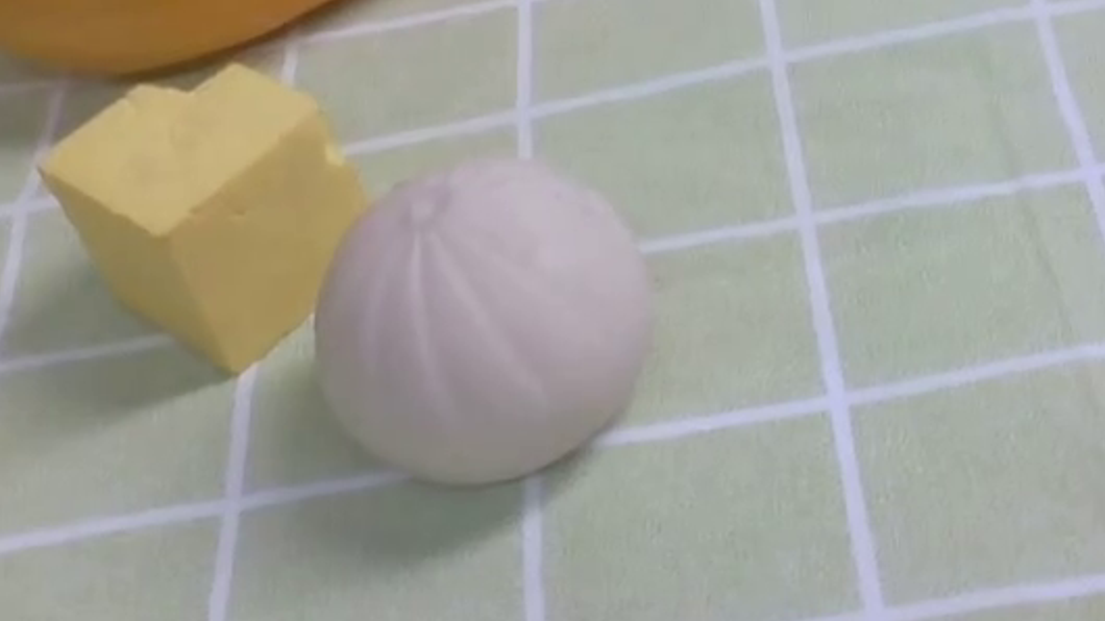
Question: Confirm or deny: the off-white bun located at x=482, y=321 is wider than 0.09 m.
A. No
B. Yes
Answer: A

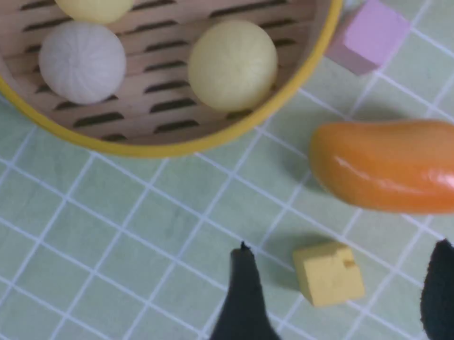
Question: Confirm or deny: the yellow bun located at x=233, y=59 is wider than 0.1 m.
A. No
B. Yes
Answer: A

